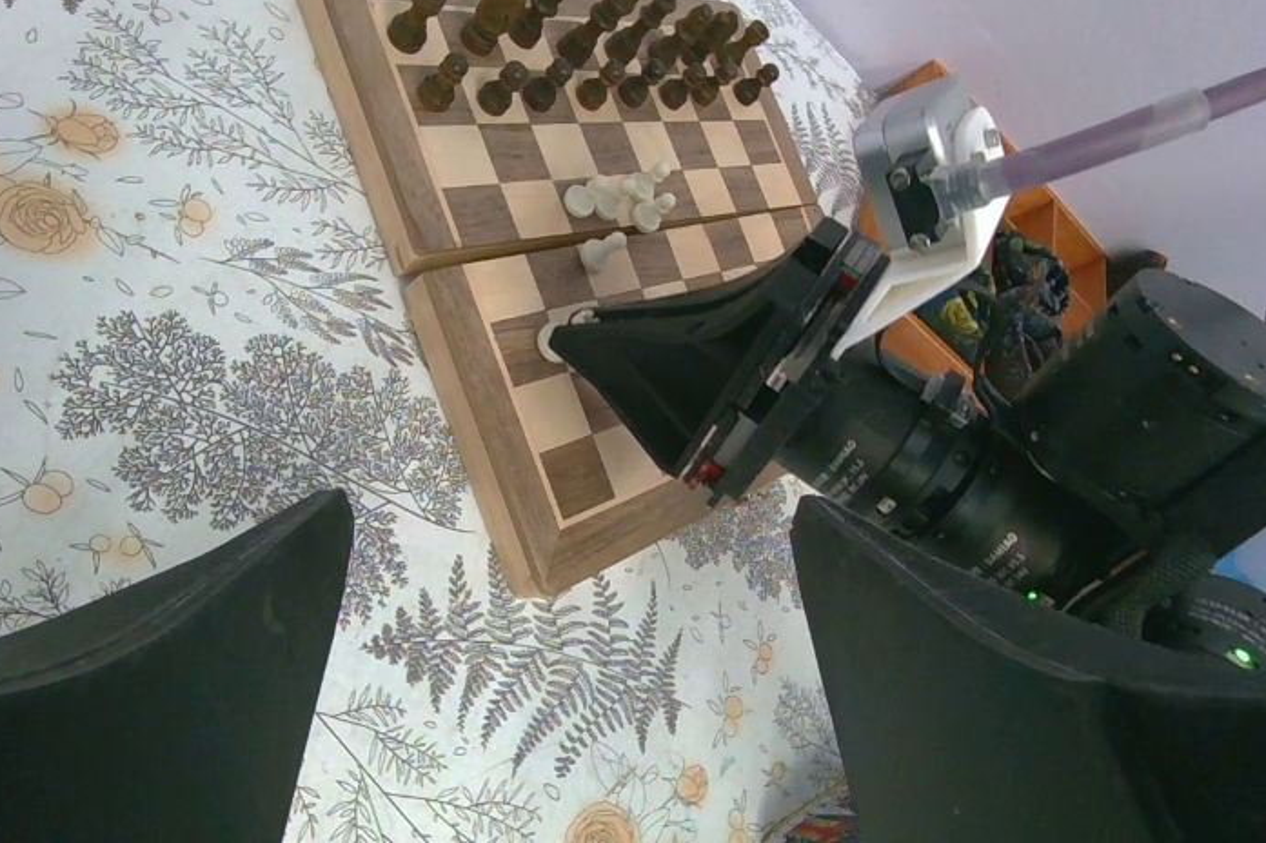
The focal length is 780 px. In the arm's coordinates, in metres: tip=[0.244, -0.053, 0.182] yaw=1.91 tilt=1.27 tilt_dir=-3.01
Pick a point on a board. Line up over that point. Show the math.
Board: at (467, 171)
Where the gripper would land: (320, 596)
Gap right in the image ~ 0.037 m
Gap up in the image ~ 0.185 m
Image right, in the arm's axes = (cos(yaw), sin(yaw)) = (cos(1.91), sin(1.91)) = (-0.333, 0.943)
Image up, in the arm's axes = (-sin(yaw), cos(yaw)) = (-0.943, -0.333)
Move = gap right * image right + gap up * image up = 0.037 * (-0.333, 0.943) + 0.185 * (-0.943, -0.333) = (-0.187, -0.027) m
Target = tip + move = (0.244, -0.053) + (-0.187, -0.027) = (0.057, -0.080) m
Length of the move = sqrt((-0.187)**2 + (-0.027)**2) = 0.189 m
Lined up before the move (within 0.02 m)? 0.189 >= 0.02, so no
